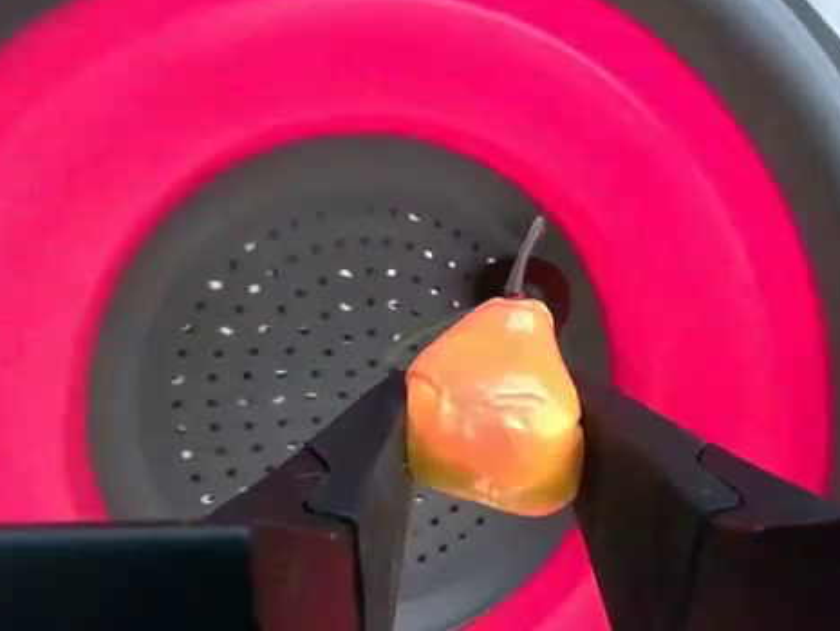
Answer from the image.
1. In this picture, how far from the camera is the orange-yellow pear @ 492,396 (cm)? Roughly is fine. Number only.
9
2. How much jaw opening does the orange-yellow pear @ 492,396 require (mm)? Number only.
27
